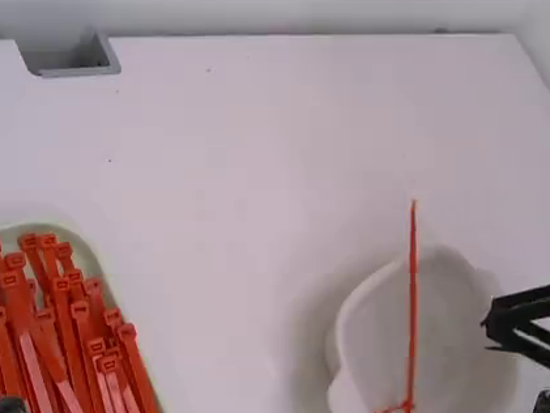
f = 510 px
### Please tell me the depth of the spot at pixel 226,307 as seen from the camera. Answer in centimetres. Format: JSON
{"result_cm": 34.4}

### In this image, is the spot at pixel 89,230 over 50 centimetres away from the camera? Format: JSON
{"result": false}

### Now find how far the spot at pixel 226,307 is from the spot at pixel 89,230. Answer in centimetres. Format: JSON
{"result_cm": 10.2}

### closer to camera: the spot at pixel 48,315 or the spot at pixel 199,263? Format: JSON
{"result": "spot at pixel 48,315"}

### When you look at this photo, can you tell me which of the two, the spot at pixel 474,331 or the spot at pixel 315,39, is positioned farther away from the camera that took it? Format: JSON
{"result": "spot at pixel 315,39"}

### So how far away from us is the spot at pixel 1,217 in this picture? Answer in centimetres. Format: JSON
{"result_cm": 28.8}

